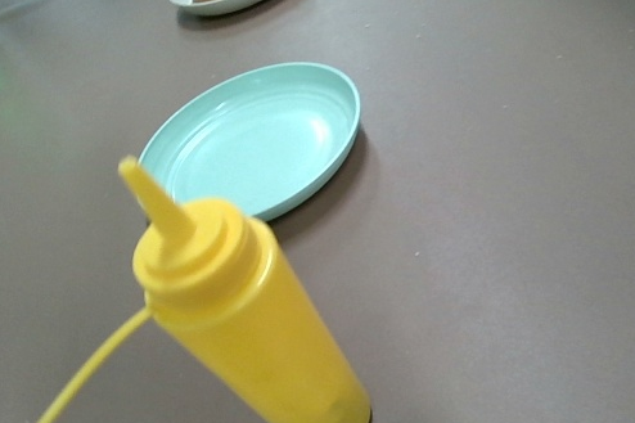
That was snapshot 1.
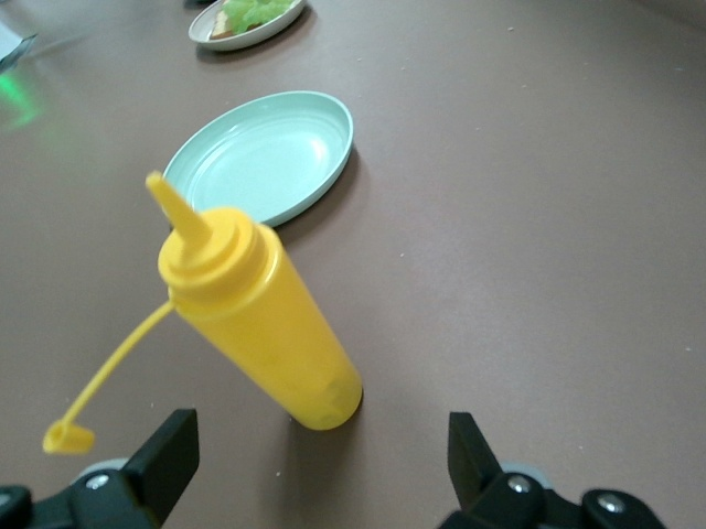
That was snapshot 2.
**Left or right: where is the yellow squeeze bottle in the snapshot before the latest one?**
Left.

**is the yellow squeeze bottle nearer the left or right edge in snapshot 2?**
Left.

